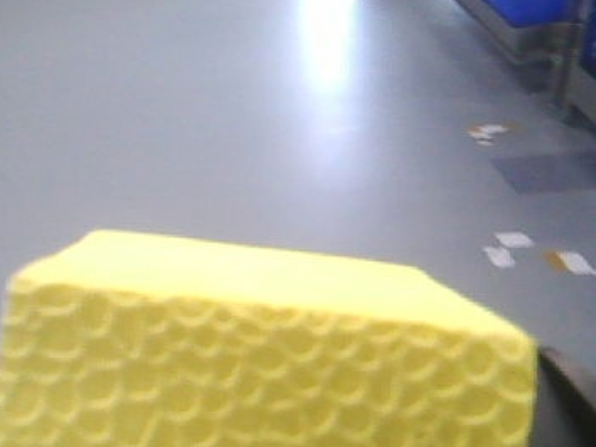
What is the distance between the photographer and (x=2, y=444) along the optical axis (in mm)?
80

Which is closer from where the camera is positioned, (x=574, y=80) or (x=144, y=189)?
(x=144, y=189)

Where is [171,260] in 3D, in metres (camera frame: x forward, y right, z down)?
(0.089, -0.013, 0.004)

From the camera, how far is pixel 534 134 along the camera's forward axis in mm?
2349

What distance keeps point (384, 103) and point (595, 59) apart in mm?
576

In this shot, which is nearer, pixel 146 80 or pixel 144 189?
pixel 144 189

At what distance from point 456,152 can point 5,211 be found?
3.785ft

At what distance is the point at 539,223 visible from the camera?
1.978m

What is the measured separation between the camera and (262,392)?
8.1 centimetres

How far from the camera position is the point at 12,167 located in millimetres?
2135

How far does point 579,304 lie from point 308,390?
1.748 metres

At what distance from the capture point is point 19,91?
2.519m

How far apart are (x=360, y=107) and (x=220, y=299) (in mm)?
2427

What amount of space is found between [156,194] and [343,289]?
1991 millimetres

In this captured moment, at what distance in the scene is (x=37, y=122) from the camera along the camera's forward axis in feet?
7.720

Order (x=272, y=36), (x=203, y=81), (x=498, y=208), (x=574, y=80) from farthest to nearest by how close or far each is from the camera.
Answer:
(x=272, y=36) → (x=203, y=81) → (x=574, y=80) → (x=498, y=208)

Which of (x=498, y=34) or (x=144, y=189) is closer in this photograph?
(x=144, y=189)

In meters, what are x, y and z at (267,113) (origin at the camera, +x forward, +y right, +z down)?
(2.422, -0.087, -0.316)

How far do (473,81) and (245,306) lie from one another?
264.9cm

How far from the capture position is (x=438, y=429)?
0.084m

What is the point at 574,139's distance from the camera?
7.604 feet

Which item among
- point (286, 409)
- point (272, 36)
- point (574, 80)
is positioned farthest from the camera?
point (272, 36)

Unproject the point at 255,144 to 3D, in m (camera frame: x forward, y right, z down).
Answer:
(2.276, -0.114, -0.214)
